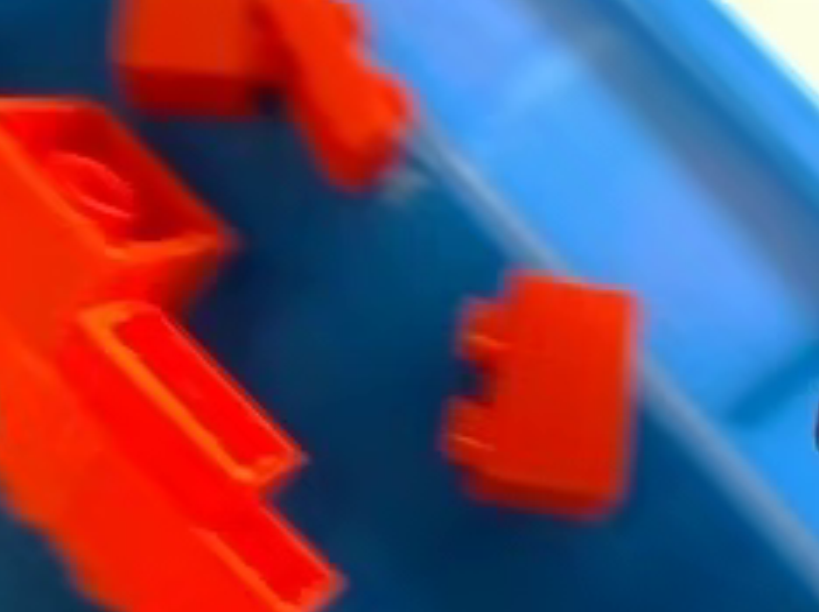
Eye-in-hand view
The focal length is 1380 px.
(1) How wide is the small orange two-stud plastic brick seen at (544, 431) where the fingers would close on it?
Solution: 2 centimetres
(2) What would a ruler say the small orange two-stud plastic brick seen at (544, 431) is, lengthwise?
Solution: 3 centimetres
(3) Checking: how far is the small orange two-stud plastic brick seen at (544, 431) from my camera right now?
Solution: 18 centimetres
